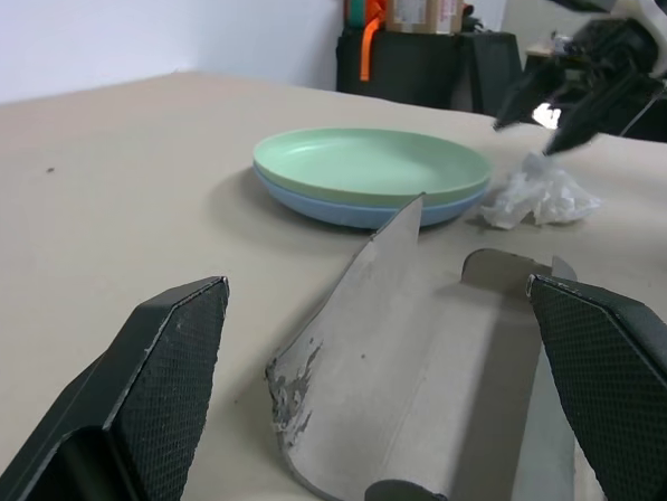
Q: Pixel [468, 425] from pixel [427, 314], distance? Answer in inches. A rough figure will do. Don't use digits.
A: Three inches
Q: Is pixel [321, 130] nearer to the camera than pixel [382, 347], or the other way round?
A: Pixel [382, 347]
Q: How far does pixel [468, 425] lie from the point of view of this shot? Answer in inches. A rough figure will do. Don't use digits.
A: Seven inches
Q: What's the range from the camera to pixel [609, 45]? Answer in inches. A rough figure will do. Don't use digits.
A: Eleven inches
Q: Say the depth of pixel [539, 197]. Answer in inches. A rough figure will do. Don't use digits.
A: Twelve inches
Q: Where along the depth axis is pixel [257, 257], counting from the camera? Answer in inches. A rough figure will do. Don't use digits.
A: Eleven inches
